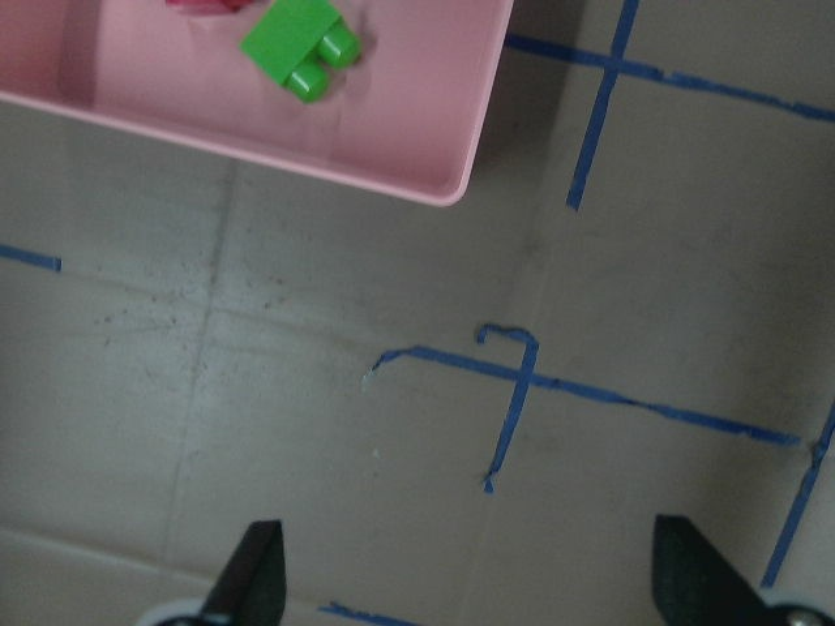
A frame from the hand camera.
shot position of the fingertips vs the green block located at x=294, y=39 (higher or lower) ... Lower.
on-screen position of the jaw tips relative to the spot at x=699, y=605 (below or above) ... Above.
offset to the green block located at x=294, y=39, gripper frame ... Left 9.6 cm / up 21.0 cm / forward 26.4 cm.
